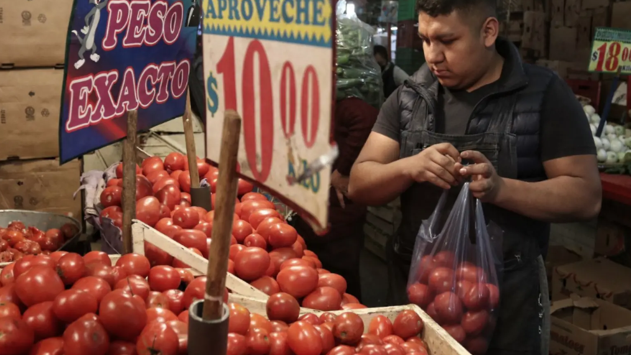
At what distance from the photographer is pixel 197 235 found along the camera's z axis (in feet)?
7.43

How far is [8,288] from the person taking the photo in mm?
1611

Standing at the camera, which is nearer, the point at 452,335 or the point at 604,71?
the point at 452,335

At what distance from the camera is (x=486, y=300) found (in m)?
2.02

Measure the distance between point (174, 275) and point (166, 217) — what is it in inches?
27.9

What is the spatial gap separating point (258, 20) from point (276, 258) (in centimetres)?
118

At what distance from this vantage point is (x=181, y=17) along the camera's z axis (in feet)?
7.95

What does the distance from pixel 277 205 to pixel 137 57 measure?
1704 mm

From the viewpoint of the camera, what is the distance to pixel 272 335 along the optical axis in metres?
1.65

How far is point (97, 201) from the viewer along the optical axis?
3.19 m

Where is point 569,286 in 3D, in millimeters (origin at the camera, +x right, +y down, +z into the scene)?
(1791, 767, 4262)

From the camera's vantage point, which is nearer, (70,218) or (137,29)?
(137,29)

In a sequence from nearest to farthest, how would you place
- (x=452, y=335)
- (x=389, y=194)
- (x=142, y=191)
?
(x=452, y=335)
(x=389, y=194)
(x=142, y=191)

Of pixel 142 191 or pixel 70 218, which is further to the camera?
pixel 70 218

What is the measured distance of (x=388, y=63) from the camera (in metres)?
7.52

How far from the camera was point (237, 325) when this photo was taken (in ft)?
5.06

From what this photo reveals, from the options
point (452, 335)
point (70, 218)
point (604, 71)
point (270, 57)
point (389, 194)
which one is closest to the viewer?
point (270, 57)

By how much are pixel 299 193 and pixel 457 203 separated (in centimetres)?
114

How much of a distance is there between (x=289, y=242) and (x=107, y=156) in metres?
3.18

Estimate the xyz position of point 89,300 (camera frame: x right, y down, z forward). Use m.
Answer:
(-0.52, 0.29, 1.43)

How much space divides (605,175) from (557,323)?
1418mm

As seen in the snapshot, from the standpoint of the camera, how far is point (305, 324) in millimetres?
1634

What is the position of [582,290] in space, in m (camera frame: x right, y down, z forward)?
(1.82, 0.77, 4.14)
